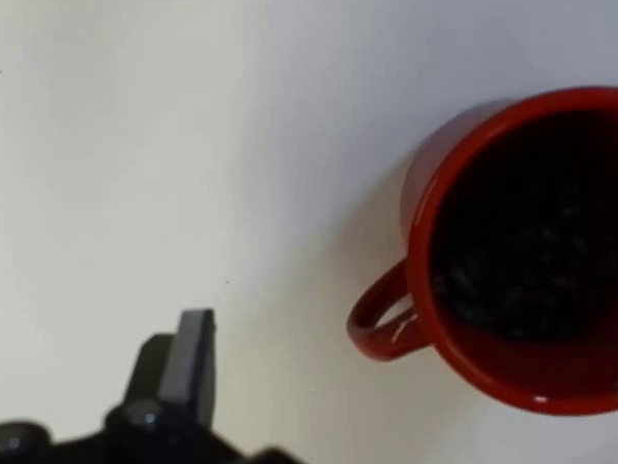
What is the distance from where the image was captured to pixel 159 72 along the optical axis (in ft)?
0.923

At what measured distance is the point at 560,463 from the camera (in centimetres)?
31.3

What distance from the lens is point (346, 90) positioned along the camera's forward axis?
0.281 metres

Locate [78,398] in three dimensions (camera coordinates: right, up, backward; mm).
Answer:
(-98, -71, -313)

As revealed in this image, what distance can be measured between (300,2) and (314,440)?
6.89 inches

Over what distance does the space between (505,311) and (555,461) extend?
0.290 feet

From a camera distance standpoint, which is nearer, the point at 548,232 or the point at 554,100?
the point at 554,100

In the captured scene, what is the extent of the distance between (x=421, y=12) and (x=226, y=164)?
3.54 inches

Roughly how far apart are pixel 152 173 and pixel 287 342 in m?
0.086

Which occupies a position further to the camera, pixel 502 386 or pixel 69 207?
pixel 69 207

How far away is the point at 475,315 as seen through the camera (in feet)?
0.871

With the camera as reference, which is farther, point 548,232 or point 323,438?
point 323,438

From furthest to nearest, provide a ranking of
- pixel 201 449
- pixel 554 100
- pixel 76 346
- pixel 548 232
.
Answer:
pixel 76 346 → pixel 548 232 → pixel 554 100 → pixel 201 449

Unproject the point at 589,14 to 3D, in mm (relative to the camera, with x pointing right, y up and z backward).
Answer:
(99, 76, -273)

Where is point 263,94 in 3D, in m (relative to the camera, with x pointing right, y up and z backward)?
(-0.017, 0.051, -0.282)

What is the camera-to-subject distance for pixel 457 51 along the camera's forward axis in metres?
0.277

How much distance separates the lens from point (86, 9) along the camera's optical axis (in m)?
0.277

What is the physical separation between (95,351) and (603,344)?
7.62 inches

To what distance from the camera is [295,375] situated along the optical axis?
308 millimetres

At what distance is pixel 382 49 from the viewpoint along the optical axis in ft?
0.910

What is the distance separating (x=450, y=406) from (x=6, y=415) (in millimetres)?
188

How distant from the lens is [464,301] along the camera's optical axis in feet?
0.873

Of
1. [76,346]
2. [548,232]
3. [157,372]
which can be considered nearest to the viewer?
[157,372]
